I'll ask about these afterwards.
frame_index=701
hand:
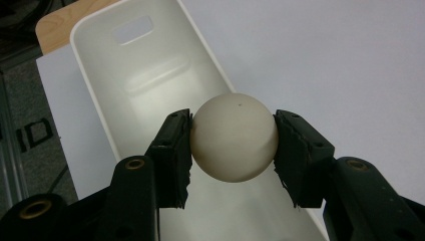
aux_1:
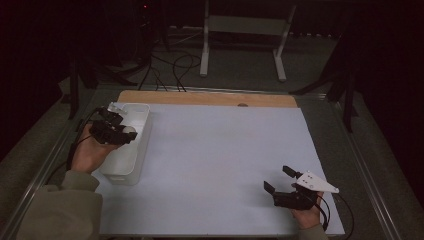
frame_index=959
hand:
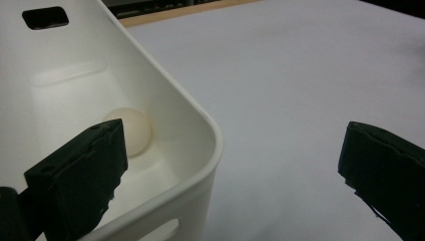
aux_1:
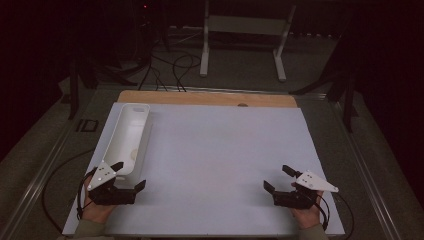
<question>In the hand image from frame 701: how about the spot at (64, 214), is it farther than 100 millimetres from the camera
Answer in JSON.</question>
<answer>{"value": false}</answer>
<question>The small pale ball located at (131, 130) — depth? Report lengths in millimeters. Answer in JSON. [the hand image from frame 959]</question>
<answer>{"value_mm": 180}</answer>
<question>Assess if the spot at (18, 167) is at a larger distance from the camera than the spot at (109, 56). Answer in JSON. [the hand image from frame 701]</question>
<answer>{"value": true}</answer>
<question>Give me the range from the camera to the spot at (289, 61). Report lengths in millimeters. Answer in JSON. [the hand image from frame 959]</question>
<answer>{"value_mm": 321}</answer>
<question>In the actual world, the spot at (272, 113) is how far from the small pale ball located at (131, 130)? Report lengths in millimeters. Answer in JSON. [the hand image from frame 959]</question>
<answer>{"value_mm": 147}</answer>
